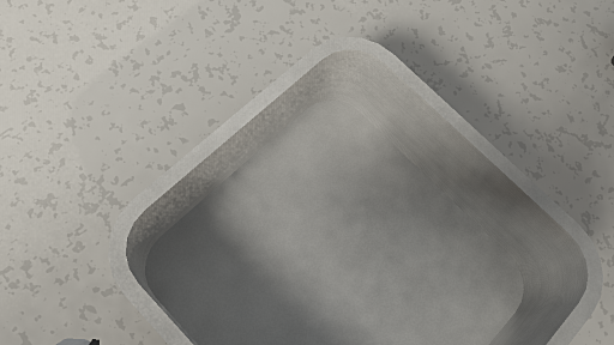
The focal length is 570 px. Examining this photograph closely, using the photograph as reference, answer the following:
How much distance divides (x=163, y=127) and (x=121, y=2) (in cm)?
7.6

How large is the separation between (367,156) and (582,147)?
0.12 m

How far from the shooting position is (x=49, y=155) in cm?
27.2

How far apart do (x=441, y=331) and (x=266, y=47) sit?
0.554ft

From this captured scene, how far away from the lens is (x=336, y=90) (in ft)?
0.94

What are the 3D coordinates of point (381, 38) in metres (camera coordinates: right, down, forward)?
(0.042, -0.074, 0.317)

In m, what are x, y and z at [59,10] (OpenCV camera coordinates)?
(-0.131, -0.086, 0.296)

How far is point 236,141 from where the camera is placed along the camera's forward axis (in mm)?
241

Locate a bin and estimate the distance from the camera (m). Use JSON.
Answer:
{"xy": [354, 237], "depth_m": 0.277}

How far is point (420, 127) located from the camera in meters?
0.26

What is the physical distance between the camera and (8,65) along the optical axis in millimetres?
283

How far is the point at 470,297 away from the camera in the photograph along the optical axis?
27.6 cm

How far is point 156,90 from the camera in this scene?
0.29 m

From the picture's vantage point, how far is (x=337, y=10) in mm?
319

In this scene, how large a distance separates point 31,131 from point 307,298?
0.16 m
